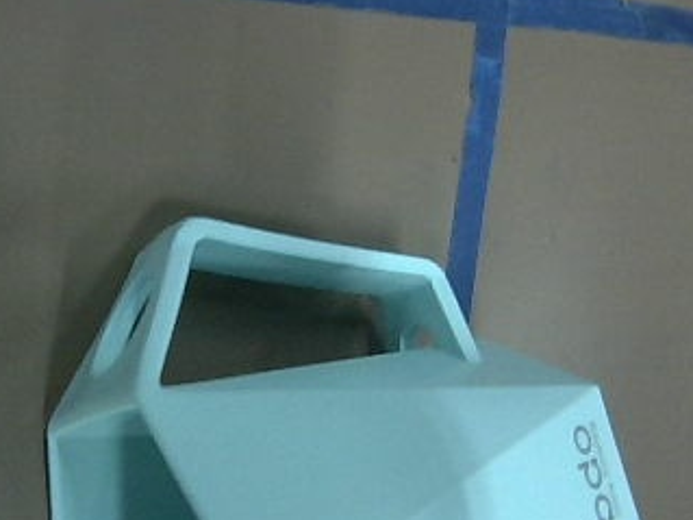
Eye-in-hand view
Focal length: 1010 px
Query: Would you say the surface at <383, 107> or the surface at <55, 410> is farther from the camera? Answer in a sentence.
Result: The more distant is the surface at <383, 107>.
Query: depth from camera for the surface at <292, 342>
Tell me briefly.
Result: Estimated at 23.2 cm.
Query: What's the z-distance of the surface at <290, 164> from the camera? Tell me briefly.
Result: Roughly 22.4 cm from the viewpoint.
